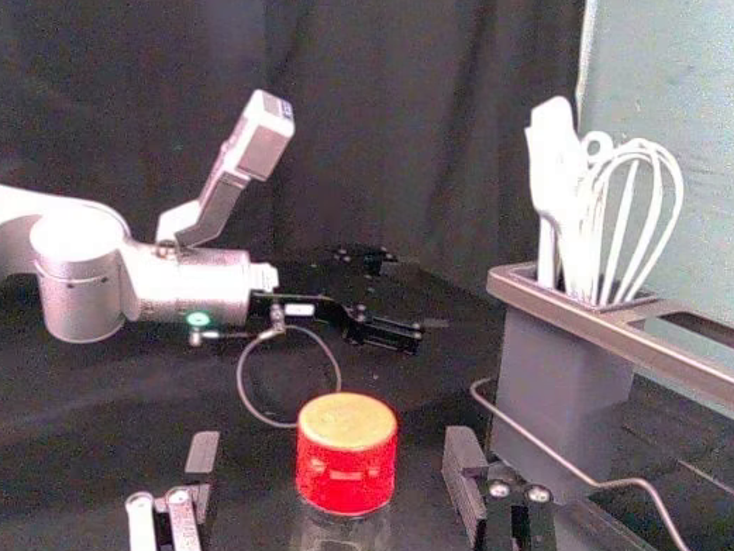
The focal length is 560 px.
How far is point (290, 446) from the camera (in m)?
0.415
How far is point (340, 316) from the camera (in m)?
0.416
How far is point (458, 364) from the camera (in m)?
0.546
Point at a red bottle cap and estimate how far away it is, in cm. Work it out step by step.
Pixel: (347, 453)
Opposite edges: (345, 516), (348, 392)
Apparent size = √((348 - 345)² + (516 - 392)²) = 124 px
Actual size ≈ 3.6 cm
Distance = focal length × actual size / apparent size = 560 × 3.6 / 124 = 16.3 cm
